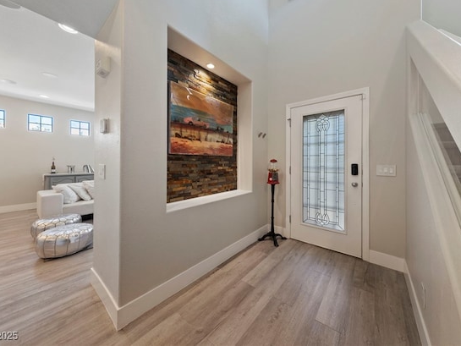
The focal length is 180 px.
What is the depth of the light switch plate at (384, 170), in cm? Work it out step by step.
Edge pixels: (375, 170), (396, 170)
True size: about 25.0 cm
Apparent size = 396 - 375 = 21 px
Depth = focal length * true size / apparent size = 180 * 25.0 / 21 = 214.3 cm
